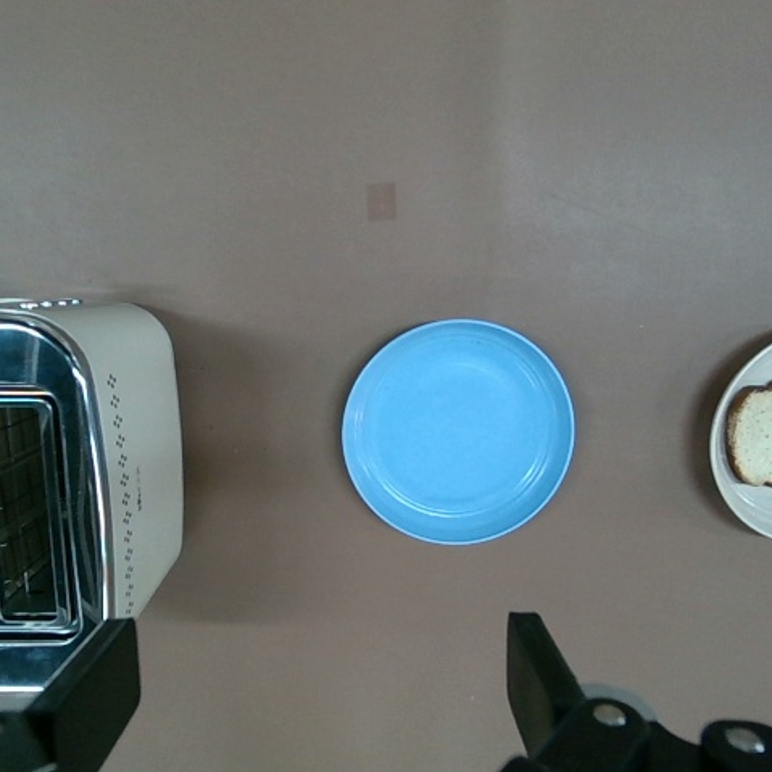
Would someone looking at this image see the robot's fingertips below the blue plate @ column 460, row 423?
yes

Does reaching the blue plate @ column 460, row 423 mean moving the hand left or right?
right

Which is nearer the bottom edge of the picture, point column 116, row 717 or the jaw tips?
point column 116, row 717

